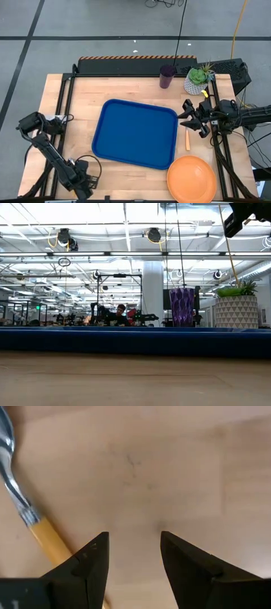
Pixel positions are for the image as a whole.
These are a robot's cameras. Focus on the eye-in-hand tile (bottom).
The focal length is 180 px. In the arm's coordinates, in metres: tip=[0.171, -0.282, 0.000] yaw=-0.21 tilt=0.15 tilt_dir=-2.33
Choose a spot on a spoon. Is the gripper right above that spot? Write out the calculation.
Spoon: pixel (2, 461)
Spot straight below the gripper: (132, 538)
Gap right in the image ≈ -0.071 m
Gap up in the image ≈ 0.046 m
Image right, in the arm's axes = (cos(yaw), sin(yaw)) = (cos(-0.21), sin(-0.21)) = (0.978, -0.208)
Image up, in the arm's axes = (-sin(yaw), cos(yaw)) = (0.208, 0.978)
Move = gap right × image right + gap up × image up = -0.071 × (0.978, -0.208) + 0.046 × (0.208, 0.978) = (-0.060, 0.060) m
New position = tip + move = (0.171, -0.282) + (-0.060, 0.060) = (0.111, -0.222) m
Distance to move = √((-0.060)² + 0.060²) = 0.085 m
Lined up (within 0.02 m)? 0.085 ≥ 0.02, so no
